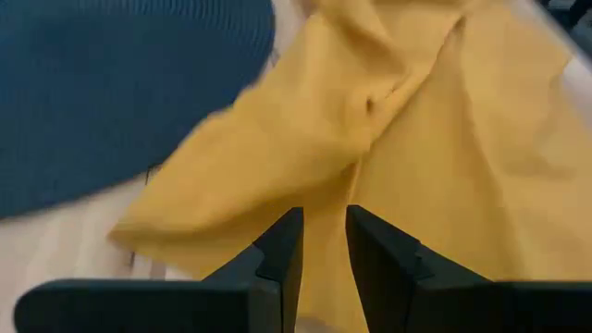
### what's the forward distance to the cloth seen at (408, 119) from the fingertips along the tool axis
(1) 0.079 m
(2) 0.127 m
2

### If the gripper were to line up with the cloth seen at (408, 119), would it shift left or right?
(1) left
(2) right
2

